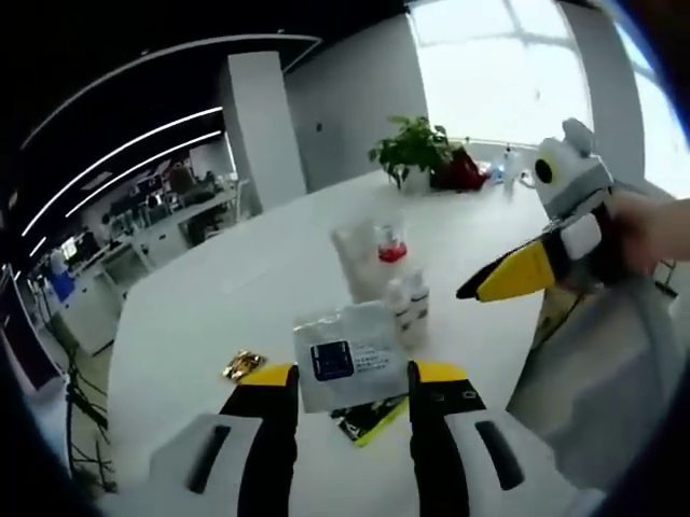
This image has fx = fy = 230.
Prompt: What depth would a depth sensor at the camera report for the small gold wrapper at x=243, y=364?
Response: 0.324 m

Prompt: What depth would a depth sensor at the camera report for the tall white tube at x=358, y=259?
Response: 0.267 m

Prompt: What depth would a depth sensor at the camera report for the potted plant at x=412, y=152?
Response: 0.842 m

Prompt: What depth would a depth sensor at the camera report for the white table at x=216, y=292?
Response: 0.535 m

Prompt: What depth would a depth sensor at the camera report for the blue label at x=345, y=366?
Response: 0.114 m

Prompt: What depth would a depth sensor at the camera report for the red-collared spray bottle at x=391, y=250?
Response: 0.298 m

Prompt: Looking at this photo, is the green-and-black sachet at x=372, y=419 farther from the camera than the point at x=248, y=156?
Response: Nope

